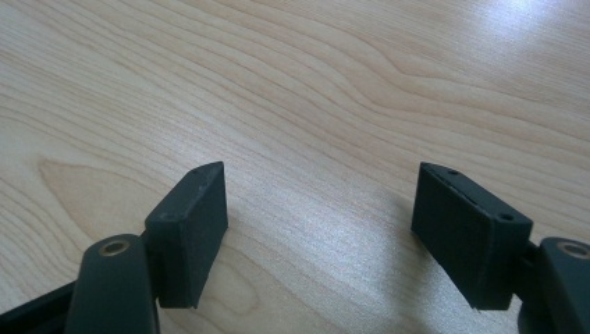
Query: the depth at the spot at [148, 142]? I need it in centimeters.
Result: 12.3 centimeters
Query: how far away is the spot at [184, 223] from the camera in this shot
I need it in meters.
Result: 0.064 meters
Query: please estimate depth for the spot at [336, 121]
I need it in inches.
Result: 5.1 inches
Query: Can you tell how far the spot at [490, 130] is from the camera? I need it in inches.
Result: 5.0 inches
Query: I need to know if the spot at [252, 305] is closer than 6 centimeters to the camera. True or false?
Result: False
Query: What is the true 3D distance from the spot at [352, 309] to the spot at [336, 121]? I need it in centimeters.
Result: 7.3 centimeters
